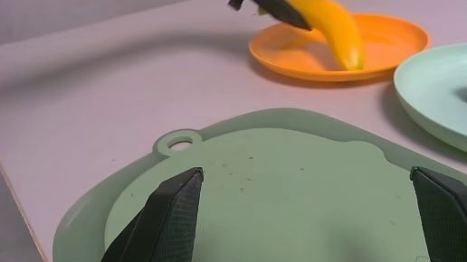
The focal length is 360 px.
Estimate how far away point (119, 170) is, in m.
0.26
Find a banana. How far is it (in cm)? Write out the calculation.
Location: (328, 16)
Edge pixels: (322, 34), (349, 12)
Span in the image = sqrt((349 - 322)^2 + (34 - 12)^2) = 35 px
True span: about 3.6 cm
Distance = focal length * true span / span in the image = 360 * 3.6 / 35 = 37.0 cm
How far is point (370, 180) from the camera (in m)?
0.23
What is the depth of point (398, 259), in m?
0.18
